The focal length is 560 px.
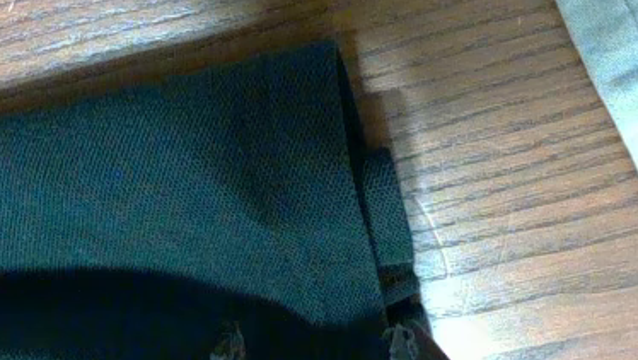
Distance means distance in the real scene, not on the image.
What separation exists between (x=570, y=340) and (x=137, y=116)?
0.13m

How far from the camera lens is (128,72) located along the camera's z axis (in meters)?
0.12

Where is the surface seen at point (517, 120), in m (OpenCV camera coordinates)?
(0.046, -0.014, 0.128)

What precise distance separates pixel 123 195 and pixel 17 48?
0.04m

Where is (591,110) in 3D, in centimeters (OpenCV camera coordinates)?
(6.3, -1.6, 12.7)

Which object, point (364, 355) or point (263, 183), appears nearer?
point (263, 183)

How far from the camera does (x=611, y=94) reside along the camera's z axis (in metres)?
0.12

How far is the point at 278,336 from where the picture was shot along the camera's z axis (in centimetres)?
14.0

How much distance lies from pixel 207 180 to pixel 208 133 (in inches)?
0.41

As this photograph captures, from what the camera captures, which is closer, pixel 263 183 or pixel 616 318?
pixel 263 183

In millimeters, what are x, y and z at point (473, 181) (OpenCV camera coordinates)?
(38, 0, 135)

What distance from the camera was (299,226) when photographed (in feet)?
0.41

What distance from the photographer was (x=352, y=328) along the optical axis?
0.14 m

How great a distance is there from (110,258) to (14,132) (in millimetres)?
36

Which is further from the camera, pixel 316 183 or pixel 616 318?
pixel 616 318

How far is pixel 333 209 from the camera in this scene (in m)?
0.12

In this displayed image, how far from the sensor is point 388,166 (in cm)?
12.7

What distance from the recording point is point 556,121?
5.04 inches

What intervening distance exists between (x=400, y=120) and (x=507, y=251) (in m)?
0.05

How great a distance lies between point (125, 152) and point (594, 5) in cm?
10.5

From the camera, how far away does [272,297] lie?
0.14m
